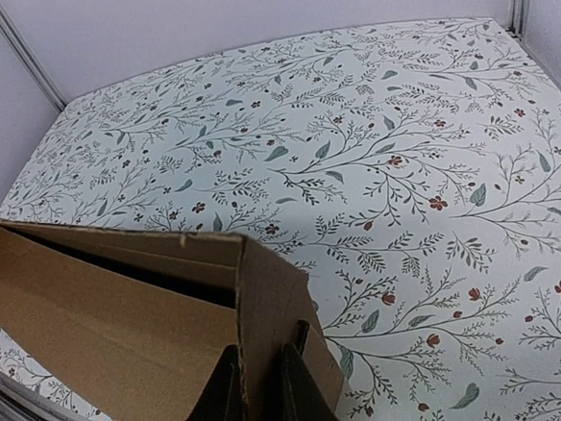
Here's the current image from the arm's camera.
How far must I translate sideways so my jaws align with the cardboard at (131, 315)? Answer in a sentence. Answer: The TCP must translate sideways to align with the cardboard at (131, 315), by 2.3in to the left.
how far away is the cardboard at (131, 315) from the camera in this shot
Answer in a sentence. Answer: The z-distance from the camera to the cardboard at (131, 315) is 5.4in.
